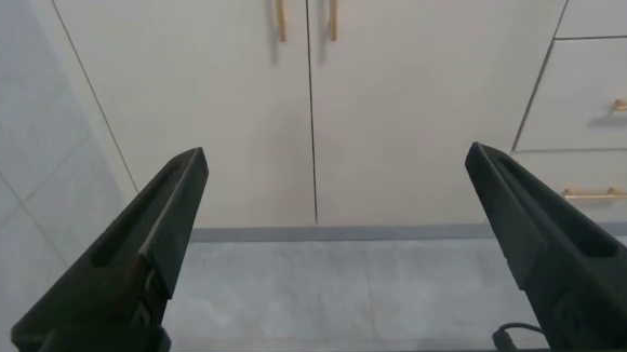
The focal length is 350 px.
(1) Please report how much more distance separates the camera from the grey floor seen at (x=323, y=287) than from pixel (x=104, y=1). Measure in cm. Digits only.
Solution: 29.3
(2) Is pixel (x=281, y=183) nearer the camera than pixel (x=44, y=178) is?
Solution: No
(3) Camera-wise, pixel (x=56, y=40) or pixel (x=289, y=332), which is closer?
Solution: pixel (x=56, y=40)
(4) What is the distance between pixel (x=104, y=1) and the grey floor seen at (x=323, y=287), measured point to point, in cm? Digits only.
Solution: 70.6
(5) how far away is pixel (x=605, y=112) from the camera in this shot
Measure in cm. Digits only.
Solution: 65.2
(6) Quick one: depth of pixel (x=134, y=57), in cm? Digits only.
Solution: 59.7
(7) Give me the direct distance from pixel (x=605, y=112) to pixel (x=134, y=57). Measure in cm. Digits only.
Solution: 85.9
